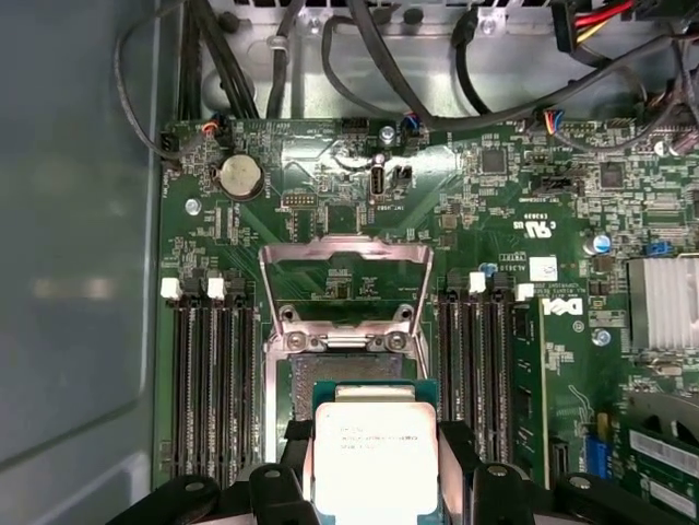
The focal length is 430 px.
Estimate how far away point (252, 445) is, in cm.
19.8
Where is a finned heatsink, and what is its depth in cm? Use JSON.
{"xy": [665, 307], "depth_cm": 19.4}
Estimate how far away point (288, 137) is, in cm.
21.2
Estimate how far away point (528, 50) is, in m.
0.230
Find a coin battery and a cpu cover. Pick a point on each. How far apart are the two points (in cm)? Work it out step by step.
Coin battery: at (241, 174), depth: about 20.4 cm
Cpu cover: at (317, 252), depth: about 20.6 cm
Difference across the image: about 5.1 cm
Depth difference = 20.6 - 20.4 = 0.2 cm
Straight-line distance = sqrt(difference across the image^2 + depth difference^2) = sqrt(5.1^2 + 0.2^2) = 5.1 cm
